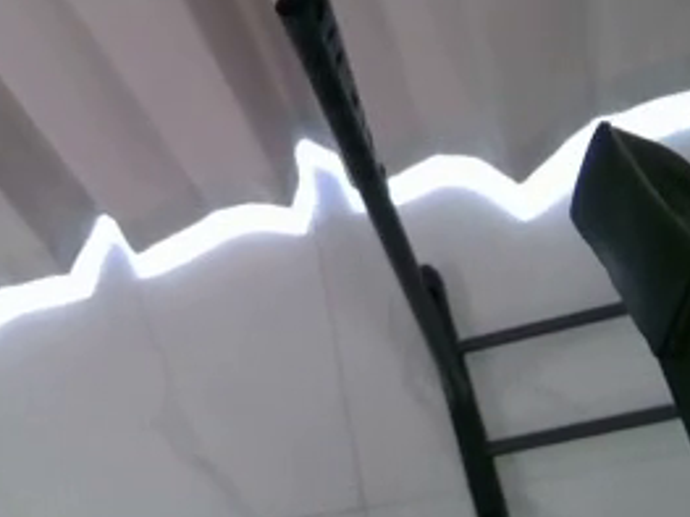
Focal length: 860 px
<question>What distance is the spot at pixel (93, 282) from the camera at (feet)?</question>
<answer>4.5 feet</answer>
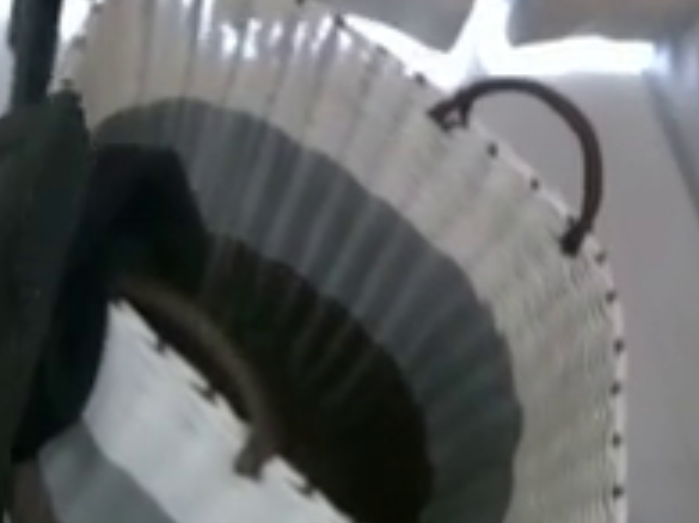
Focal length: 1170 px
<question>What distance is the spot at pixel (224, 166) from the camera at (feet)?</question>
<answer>3.3 feet</answer>
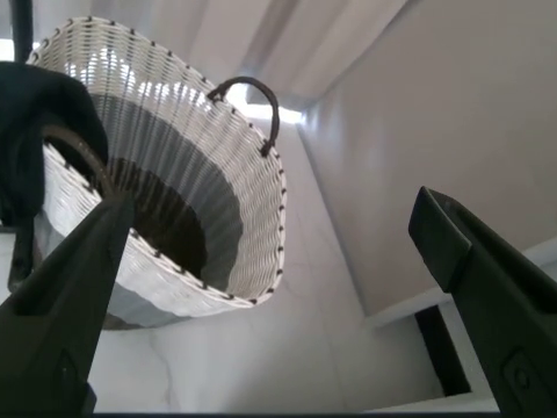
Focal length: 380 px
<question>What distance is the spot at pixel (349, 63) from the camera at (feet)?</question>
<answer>4.2 feet</answer>
